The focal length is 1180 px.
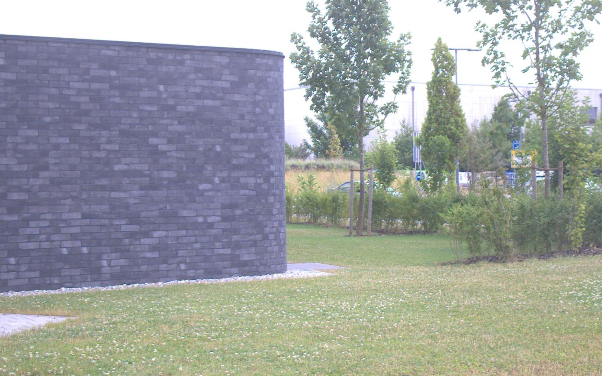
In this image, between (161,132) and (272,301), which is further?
(161,132)

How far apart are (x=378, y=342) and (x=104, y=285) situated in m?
5.49

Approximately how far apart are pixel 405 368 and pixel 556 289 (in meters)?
5.02

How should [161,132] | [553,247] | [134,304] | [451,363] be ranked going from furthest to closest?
1. [553,247]
2. [161,132]
3. [134,304]
4. [451,363]

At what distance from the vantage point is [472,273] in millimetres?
15004

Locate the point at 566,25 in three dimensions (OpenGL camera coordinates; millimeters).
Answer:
(4253, 2587, -18781)

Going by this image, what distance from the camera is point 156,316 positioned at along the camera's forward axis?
11.1 m

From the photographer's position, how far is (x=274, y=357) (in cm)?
863

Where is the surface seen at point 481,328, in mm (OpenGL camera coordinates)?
(1516, -1175, -9868)

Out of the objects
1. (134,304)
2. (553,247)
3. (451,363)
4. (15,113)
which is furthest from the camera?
(553,247)

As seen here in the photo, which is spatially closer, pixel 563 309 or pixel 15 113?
pixel 563 309

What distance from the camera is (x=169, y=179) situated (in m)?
14.3

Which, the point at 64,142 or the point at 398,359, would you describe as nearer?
the point at 398,359

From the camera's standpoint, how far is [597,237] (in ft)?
57.2

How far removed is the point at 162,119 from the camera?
46.9 feet

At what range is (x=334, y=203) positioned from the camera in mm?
29467

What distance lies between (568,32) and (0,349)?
11444mm

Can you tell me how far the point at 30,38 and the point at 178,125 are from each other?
2.08 meters

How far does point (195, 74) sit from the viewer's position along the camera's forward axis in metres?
14.5

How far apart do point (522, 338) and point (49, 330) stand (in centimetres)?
406

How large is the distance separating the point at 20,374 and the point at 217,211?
6532 millimetres

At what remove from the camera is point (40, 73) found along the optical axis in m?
13.5

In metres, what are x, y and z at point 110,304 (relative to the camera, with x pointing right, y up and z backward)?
(-1.96, -1.19, -12.10)
